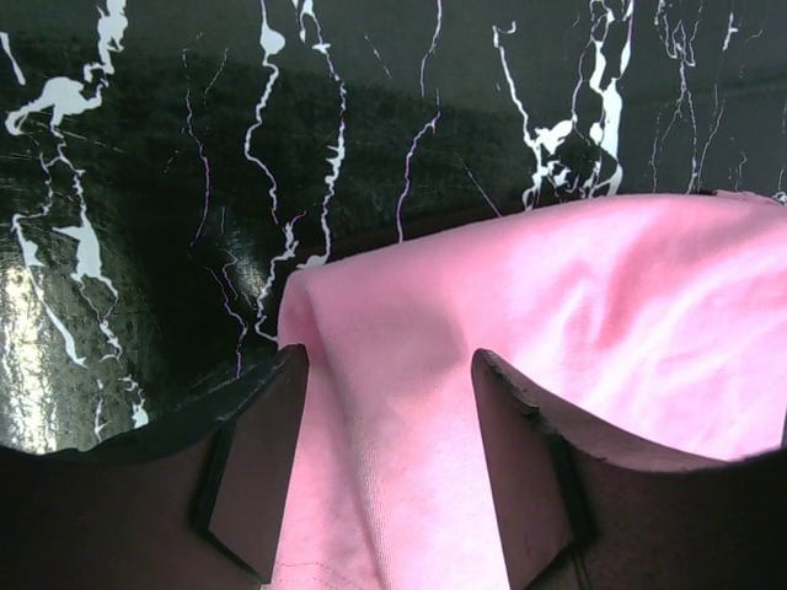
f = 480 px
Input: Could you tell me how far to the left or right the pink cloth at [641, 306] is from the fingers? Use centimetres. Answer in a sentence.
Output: The lateral shift required before the jaws line up with the pink cloth at [641, 306] is 9.9 cm to the right.
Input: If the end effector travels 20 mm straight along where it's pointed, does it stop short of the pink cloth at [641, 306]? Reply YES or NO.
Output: YES
